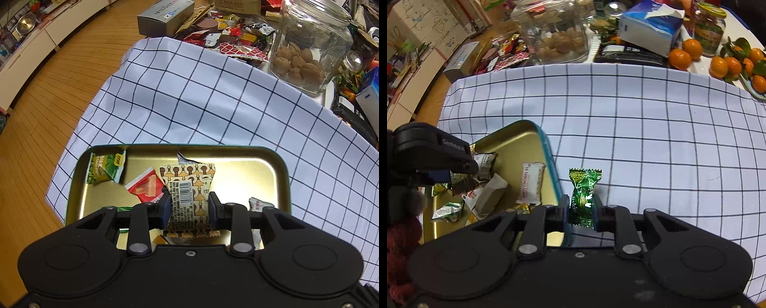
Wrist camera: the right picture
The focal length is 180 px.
Distance, the gold-lined rectangular metal tin at (519, 140) to point (547, 95) (millimetres)?
Answer: 90
Distance, point (585, 118) to point (699, 261) (millimetres)?
Answer: 259
Distance, point (558, 131) to point (493, 58) (millimetres)?
Answer: 314
Distance, point (605, 144) to point (476, 79) (millimetres)?
Answer: 305
i need the depth for the gold-lined rectangular metal tin at (519, 140)
Report lengths in millimetres.
Answer: 293
What's the camera's distance to point (699, 261) (millimetres)?
Answer: 42
Which is nearer to the camera, would you say: point (547, 95) or point (605, 144)?
Answer: point (605, 144)
What's the depth of point (585, 118) in this frame (millimetres)?
Answer: 280
